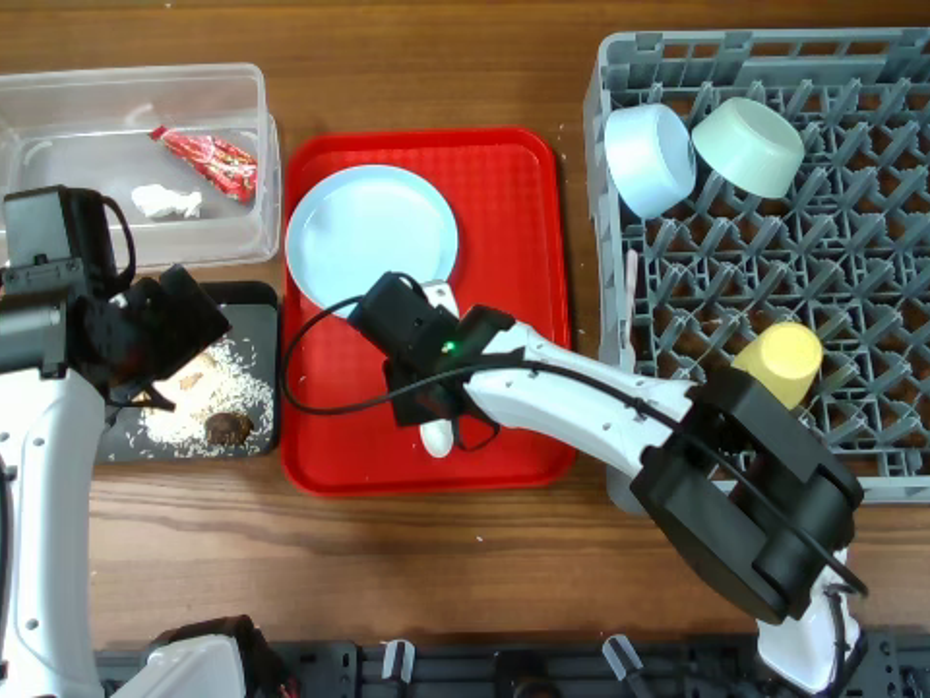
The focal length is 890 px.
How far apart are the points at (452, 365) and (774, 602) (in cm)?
26.9
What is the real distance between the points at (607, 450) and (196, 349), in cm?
33.1
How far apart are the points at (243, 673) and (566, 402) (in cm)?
34.5
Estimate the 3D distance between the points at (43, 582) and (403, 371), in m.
0.43
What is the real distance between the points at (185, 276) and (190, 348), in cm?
6.5
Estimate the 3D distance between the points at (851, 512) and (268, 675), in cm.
47.2
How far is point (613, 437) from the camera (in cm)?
51.3
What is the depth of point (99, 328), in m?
0.51
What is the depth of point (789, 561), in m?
0.48
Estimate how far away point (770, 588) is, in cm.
47.8
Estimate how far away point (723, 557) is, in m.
0.47
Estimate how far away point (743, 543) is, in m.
0.47
